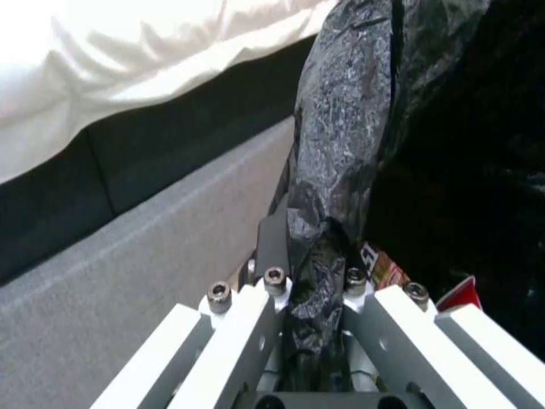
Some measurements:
**what is distance between the surface at (107, 262) and the surface at (88, 117)
Use millimeters. Answer in JSON.**
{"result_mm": 140}

**Distance of the surface at (36, 72) from the lens (millimeters)? Answer in JSON.**
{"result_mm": 241}

**Tell me the distance from the viewpoint to the surface at (107, 262). Use millimeters. Answer in JSON.**
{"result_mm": 361}

**Along the viewing direction, how far away is the surface at (280, 292) (millimeters)? Answer in JSON.**
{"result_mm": 96}

